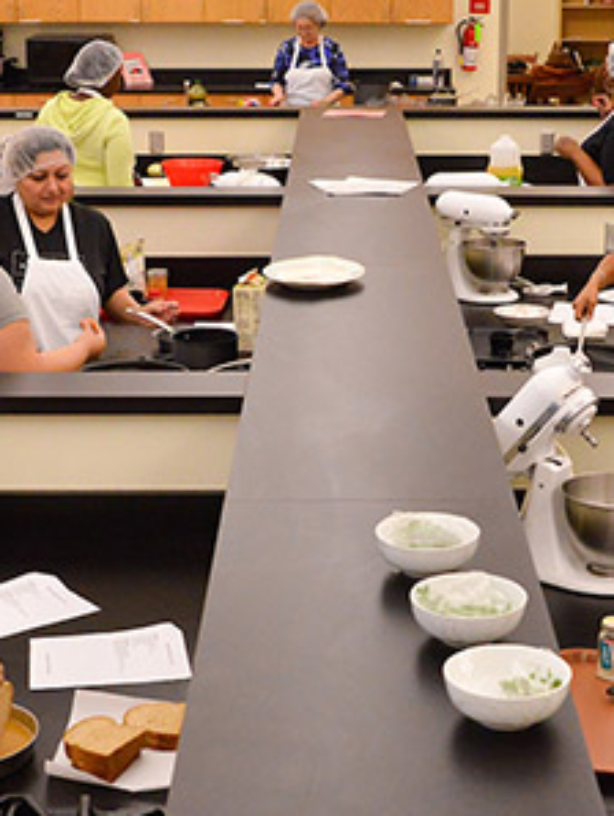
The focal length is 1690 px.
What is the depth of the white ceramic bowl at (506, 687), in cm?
204.3
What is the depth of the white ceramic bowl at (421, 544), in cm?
239.3
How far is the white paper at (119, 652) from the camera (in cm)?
301.2
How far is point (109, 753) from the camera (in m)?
2.576
